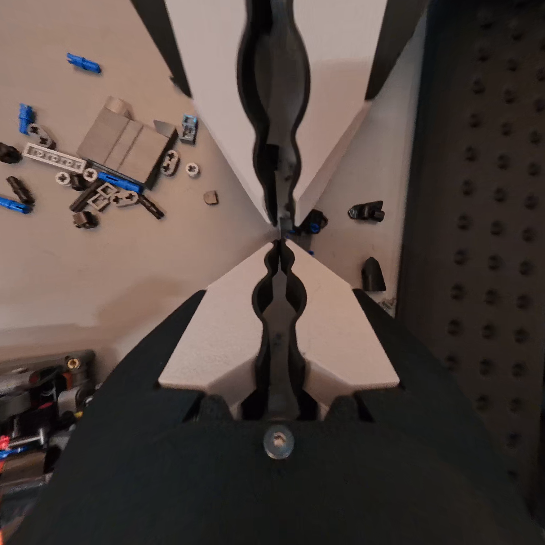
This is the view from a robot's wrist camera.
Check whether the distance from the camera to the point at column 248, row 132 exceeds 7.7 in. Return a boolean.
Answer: false
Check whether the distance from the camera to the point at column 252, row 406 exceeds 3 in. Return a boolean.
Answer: true
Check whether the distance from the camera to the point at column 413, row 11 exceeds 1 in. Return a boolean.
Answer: true
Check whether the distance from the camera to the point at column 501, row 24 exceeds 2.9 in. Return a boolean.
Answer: true
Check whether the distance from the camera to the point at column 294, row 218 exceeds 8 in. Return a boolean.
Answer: false
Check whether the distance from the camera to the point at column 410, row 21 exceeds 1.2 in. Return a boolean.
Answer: true
